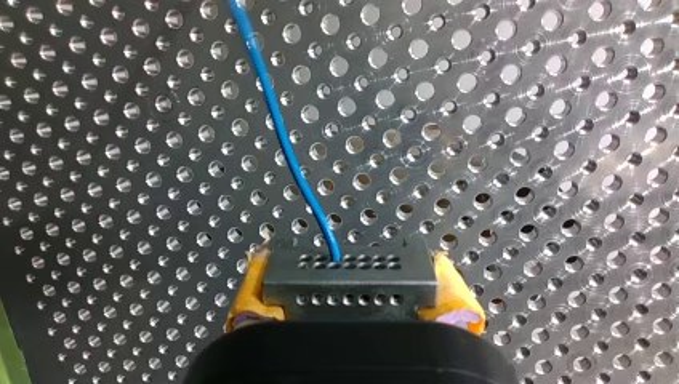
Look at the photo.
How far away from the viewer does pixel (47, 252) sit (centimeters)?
31.0 cm.
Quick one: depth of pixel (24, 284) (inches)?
12.6 in.
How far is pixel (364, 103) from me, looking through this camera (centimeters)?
24.5 cm.
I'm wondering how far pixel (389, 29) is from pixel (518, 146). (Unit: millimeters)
84 mm.
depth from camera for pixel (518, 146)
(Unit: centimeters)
23.7 cm.
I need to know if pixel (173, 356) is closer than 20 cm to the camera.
No.
